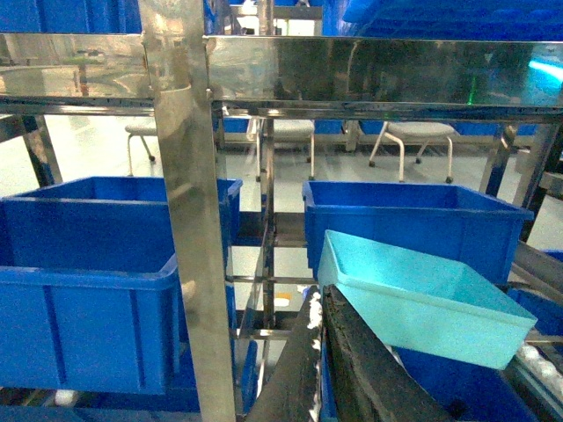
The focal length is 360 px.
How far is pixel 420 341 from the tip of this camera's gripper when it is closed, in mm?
524

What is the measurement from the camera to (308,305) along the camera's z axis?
0.087 metres

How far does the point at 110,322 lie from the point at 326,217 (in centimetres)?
47.3

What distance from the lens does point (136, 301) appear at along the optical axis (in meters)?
0.396

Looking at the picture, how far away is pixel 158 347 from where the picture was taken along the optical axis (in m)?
0.417

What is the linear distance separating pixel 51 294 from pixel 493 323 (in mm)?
601

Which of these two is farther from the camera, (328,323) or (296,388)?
(328,323)

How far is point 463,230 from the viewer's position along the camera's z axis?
765 millimetres

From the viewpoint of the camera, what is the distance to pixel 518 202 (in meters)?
1.042

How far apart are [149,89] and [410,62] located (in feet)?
0.528

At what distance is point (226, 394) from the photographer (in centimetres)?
34.7

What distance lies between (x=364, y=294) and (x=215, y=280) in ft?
1.023

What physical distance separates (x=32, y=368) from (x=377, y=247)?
2.004 ft

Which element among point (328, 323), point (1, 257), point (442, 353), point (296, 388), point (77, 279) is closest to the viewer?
point (296, 388)

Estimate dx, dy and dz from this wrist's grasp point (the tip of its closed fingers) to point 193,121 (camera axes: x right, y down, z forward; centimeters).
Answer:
(-6.8, -8.4, 12.2)

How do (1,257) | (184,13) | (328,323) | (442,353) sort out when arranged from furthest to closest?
(1,257) > (442,353) > (184,13) > (328,323)

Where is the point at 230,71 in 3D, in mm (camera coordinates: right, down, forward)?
(-35, -90, 214)

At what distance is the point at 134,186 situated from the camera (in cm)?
111.1

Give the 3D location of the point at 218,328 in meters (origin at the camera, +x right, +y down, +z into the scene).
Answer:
(-0.060, 0.094, 0.302)

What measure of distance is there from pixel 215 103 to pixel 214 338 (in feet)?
0.648

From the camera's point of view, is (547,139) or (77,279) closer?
(77,279)

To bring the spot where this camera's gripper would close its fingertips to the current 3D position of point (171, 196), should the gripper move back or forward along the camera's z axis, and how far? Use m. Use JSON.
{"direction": "forward", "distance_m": 0.143}

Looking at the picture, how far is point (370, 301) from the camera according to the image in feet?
1.750

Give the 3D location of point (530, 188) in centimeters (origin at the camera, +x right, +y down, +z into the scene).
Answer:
(69.3, -8.8, 100.2)

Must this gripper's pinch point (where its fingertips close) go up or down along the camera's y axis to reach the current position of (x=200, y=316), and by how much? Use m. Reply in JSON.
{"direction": "down", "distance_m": 0.059}

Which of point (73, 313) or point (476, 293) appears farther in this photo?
point (476, 293)

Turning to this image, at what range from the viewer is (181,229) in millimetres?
256
